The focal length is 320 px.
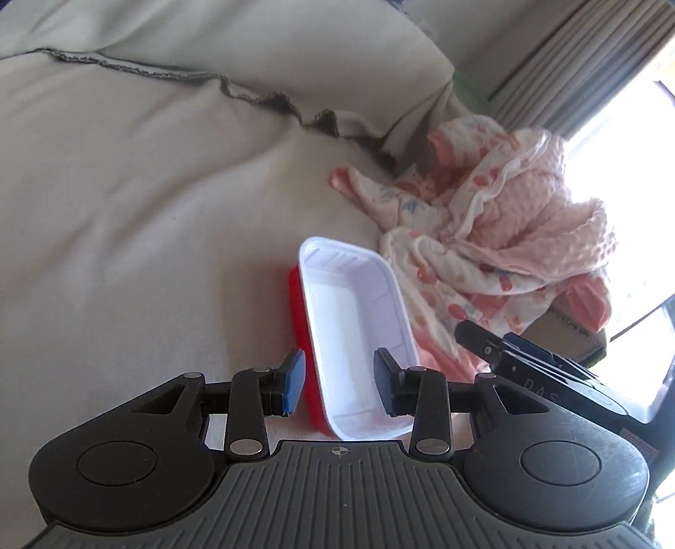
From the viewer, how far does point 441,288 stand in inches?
15.10

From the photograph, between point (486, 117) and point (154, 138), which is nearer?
point (154, 138)

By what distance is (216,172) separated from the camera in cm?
27.7

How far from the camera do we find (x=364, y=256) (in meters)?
0.308

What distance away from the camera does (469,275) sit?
1.284 feet

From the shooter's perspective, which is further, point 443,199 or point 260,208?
point 443,199

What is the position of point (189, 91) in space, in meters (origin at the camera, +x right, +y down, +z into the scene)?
(-0.193, -0.240, 0.334)

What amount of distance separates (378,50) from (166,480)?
0.629 metres

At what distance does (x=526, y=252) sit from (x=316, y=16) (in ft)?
1.566

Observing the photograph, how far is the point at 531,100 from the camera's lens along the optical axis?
2.033 feet

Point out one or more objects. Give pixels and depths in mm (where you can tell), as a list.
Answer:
- beige sofa seat [147,262]: 199 mm
- bright window [633,155]
- white rectangular tray [354,320]: 305 mm

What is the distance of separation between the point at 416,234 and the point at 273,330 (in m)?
0.238

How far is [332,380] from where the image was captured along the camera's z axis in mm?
255

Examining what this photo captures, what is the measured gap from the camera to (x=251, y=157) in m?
0.321

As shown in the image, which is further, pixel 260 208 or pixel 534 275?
pixel 534 275

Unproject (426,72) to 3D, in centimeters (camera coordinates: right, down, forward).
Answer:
(18.2, -41.7, 54.5)

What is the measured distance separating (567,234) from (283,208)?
0.375m

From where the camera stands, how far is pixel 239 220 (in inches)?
10.89
